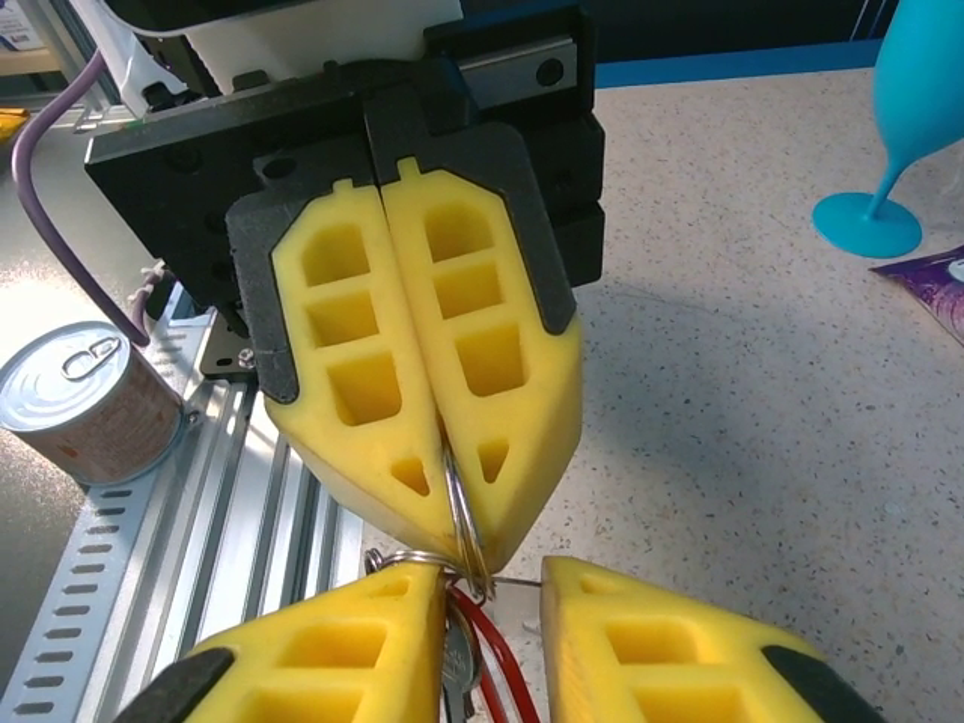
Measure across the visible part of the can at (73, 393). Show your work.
Actual size ~ 9.4 cm
Endpoints: (27, 347), (148, 467)
Apparent size = sqrt((148 - 27)**2 + (467 - 347)**2) = 170 px
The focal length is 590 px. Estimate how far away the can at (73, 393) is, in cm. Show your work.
Depth = focal length * actual size / apparent size = 590 * 9.4 / 170 = 32.6 cm
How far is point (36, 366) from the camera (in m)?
0.322
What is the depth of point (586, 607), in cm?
7.2
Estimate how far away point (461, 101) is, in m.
0.107
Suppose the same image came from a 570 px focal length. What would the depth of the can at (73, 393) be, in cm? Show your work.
Depth = focal length * actual size / apparent size = 570 * 9.4 / 170 = 31.5 cm
